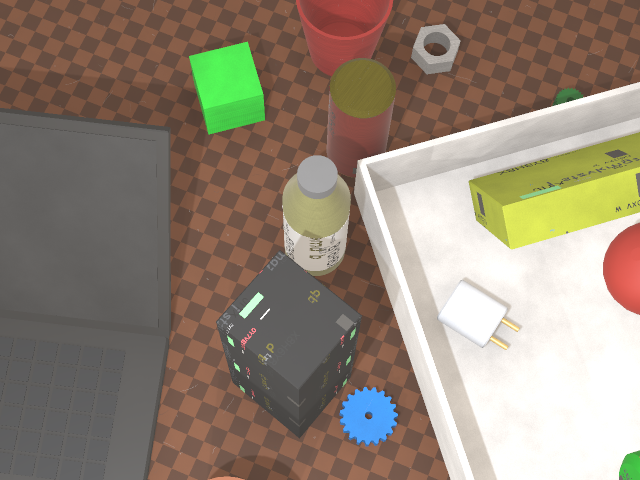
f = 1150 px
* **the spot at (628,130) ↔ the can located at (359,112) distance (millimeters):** 287
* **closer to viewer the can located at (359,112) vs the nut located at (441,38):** can
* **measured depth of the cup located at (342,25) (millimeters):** 1080
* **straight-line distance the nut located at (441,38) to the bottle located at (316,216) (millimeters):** 279
